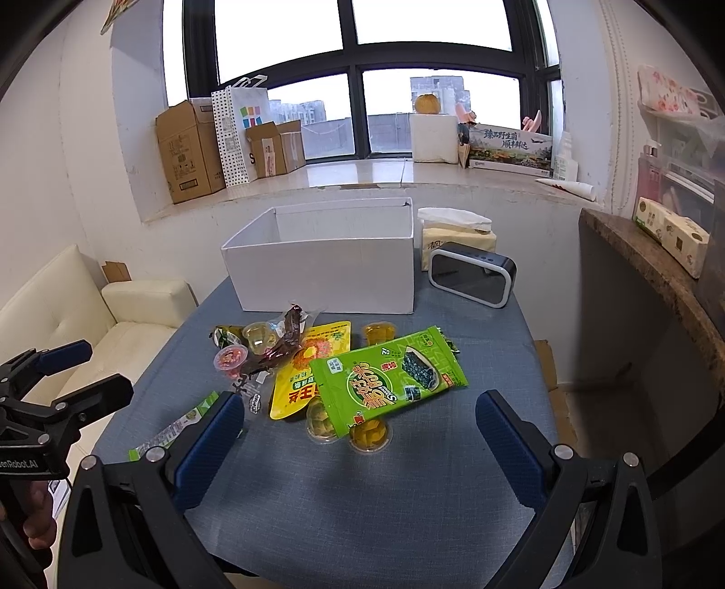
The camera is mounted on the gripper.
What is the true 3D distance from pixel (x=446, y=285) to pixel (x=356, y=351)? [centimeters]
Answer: approx. 23.3 centimeters
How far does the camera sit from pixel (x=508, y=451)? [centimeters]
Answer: approx. 7.6 centimeters
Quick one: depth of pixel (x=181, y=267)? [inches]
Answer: approx. 33.2 inches
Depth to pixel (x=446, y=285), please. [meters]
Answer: approx. 0.434 meters
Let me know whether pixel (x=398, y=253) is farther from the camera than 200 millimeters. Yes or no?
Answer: yes
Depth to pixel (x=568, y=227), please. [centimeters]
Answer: approx. 52.7 centimeters
